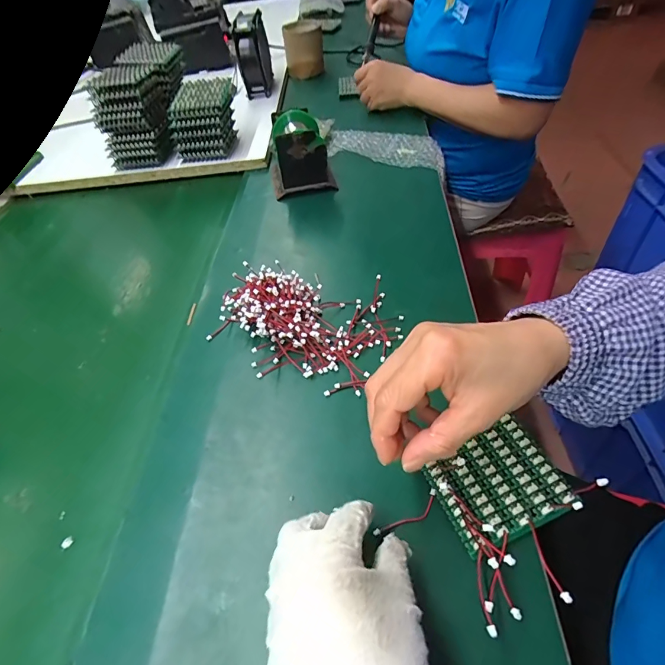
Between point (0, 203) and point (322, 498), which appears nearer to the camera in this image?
point (322, 498)

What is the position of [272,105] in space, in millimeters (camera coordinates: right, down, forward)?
(-113, -426, 754)

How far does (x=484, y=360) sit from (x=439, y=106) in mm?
597

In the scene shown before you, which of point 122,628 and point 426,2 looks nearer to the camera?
point 122,628

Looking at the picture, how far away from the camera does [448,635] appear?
25.4cm

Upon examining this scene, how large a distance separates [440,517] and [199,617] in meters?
0.17

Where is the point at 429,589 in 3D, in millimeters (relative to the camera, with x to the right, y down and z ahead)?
(65, 173, 270)

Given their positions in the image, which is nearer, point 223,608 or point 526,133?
point 223,608

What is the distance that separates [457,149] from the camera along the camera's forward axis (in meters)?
0.73

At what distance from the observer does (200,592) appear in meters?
0.27

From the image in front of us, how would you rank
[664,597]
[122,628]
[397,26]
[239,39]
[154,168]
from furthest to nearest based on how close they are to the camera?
1. [397,26]
2. [239,39]
3. [154,168]
4. [664,597]
5. [122,628]

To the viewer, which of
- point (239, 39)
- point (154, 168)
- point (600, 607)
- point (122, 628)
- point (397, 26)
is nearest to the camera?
point (122, 628)

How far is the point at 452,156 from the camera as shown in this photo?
745 millimetres

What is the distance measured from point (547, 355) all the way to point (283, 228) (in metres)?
0.39

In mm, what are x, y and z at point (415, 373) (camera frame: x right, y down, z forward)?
(47, 23, 225)

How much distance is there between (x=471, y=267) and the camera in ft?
4.34

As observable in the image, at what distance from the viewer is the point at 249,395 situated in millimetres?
365

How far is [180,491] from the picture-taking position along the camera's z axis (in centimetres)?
31.8

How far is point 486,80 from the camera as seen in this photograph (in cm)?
61.5

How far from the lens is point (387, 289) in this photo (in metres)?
0.43

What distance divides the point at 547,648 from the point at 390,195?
48.9 centimetres

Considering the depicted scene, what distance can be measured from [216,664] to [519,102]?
71.3cm

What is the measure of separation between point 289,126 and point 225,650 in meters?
0.58
